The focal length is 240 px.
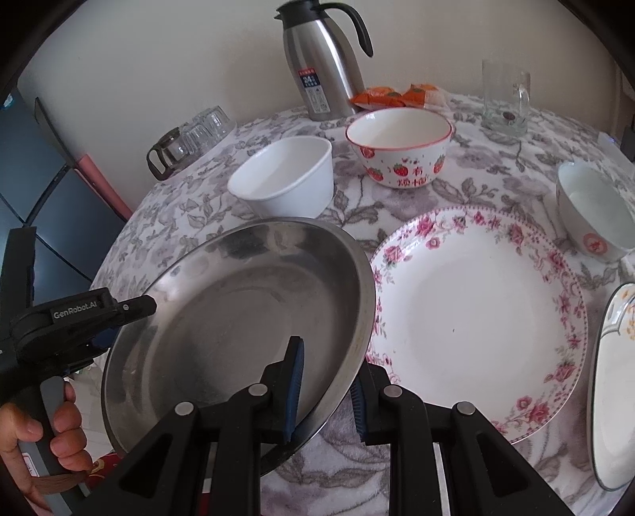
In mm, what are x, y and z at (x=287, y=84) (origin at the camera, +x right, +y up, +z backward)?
(-87, 496, -469)

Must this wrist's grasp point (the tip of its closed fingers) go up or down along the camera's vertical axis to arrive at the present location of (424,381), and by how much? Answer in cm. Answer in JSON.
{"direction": "down", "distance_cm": 2.9}

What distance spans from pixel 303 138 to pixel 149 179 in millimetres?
1094

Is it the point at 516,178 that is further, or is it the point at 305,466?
the point at 516,178

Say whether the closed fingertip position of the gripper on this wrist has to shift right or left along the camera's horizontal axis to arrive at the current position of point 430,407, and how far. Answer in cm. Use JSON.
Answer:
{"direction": "right", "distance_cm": 3.7}

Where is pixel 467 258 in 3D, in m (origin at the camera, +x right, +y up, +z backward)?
(0.118, 0.017, -0.173)

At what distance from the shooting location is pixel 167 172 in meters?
0.518

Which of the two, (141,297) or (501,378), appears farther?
(141,297)

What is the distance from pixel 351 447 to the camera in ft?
0.443

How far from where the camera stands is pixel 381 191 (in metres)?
0.247

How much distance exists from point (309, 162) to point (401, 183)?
112 millimetres

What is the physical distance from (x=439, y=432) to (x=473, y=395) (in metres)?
0.089

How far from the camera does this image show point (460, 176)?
225mm

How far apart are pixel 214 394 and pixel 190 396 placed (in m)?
0.027

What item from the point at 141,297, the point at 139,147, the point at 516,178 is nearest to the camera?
the point at 141,297

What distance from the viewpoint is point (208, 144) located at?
1.639 feet

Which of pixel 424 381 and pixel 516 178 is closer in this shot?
pixel 424 381

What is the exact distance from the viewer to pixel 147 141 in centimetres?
68.6

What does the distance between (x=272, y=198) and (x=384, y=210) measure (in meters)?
0.110

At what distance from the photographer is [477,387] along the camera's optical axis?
0.125m

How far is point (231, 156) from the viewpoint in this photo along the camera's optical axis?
0.443m

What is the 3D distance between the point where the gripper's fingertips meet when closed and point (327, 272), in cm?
5.5

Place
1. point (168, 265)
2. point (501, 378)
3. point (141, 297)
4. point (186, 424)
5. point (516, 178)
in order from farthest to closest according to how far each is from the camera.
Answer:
point (168, 265) → point (516, 178) → point (141, 297) → point (501, 378) → point (186, 424)

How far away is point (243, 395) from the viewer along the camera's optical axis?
74 millimetres

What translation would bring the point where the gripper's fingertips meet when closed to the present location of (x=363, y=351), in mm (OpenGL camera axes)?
(16, 7, 32)

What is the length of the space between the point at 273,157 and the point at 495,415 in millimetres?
335

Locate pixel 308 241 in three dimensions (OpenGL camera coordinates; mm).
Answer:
(-10, 28, -179)
